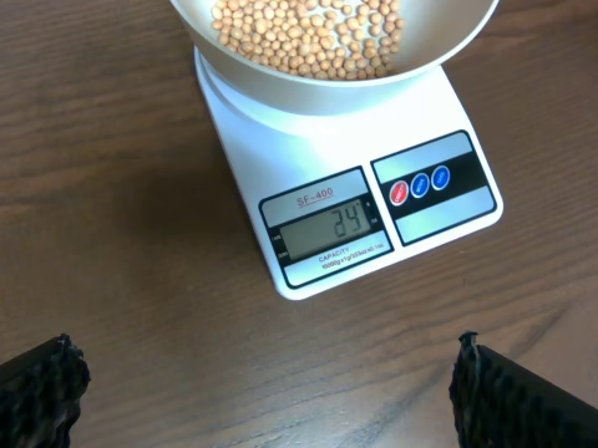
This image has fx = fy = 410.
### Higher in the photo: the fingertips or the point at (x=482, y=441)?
the fingertips

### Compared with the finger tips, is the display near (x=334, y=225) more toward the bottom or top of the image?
top

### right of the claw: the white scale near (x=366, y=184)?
yep

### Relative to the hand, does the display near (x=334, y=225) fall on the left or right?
right

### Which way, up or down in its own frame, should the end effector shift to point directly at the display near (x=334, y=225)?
down

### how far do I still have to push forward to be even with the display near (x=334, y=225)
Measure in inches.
5.7 inches

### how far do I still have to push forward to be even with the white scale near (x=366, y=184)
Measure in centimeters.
15.9 centimeters

